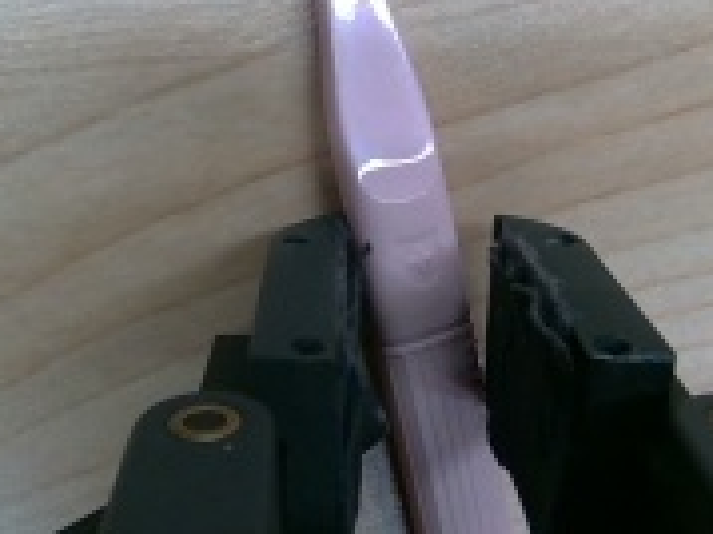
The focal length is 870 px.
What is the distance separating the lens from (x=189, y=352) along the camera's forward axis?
105 mm

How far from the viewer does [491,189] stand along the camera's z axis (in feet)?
0.354

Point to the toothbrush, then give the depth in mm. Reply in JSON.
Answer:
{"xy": [380, 137], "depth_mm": 97}

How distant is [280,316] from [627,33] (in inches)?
2.37

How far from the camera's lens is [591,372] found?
2.88 inches

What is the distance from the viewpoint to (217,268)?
0.340ft

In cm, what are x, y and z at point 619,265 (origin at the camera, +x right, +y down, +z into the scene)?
(3.4, 0.0, 11.3)

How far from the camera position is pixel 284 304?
77 millimetres

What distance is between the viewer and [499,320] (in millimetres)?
90

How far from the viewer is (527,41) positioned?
10.5cm

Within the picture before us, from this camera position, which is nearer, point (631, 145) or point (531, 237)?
point (531, 237)

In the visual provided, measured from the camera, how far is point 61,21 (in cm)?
9.5

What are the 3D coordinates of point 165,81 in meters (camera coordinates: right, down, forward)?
(-0.022, -0.021, 0.098)

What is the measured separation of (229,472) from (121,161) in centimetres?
4.7

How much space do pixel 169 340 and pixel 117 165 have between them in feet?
0.072

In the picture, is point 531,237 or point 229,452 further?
point 531,237

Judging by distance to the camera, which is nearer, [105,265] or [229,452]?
[229,452]
